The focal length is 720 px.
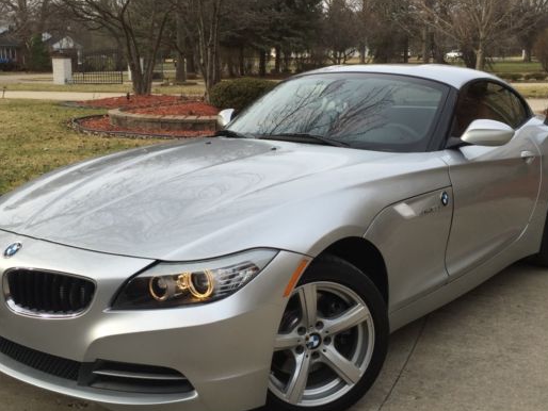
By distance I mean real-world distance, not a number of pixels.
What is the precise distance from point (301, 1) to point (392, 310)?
3990 cm

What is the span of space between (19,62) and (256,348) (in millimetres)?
64635

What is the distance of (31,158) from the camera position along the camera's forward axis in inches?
414

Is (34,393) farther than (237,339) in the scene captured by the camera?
Yes

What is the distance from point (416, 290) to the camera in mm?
3556

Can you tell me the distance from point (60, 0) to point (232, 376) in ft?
74.0

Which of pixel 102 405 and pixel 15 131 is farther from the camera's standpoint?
pixel 15 131

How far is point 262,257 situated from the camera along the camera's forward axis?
271 cm

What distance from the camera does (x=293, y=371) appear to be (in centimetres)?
295

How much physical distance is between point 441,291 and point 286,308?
1.24m

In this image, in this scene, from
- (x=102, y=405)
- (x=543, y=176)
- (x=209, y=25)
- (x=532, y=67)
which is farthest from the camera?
(x=532, y=67)

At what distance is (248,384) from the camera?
8.96 ft

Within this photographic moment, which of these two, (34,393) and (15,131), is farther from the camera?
(15,131)

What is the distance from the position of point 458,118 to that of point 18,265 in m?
2.59

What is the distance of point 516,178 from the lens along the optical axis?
4.44 m

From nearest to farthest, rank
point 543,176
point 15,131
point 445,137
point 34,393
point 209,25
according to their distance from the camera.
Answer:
point 34,393 → point 445,137 → point 543,176 → point 15,131 → point 209,25

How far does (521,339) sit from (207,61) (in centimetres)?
1553

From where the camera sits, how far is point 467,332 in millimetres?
4093

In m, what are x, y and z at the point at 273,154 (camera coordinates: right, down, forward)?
(0.00, -0.26, 3.74)

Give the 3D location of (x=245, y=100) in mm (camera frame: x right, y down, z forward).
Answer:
(-612, -2277, 15529)

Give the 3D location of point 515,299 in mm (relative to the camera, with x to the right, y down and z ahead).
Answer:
(1551, 606, 4627)

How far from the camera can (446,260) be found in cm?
376

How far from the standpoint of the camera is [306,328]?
2944 mm
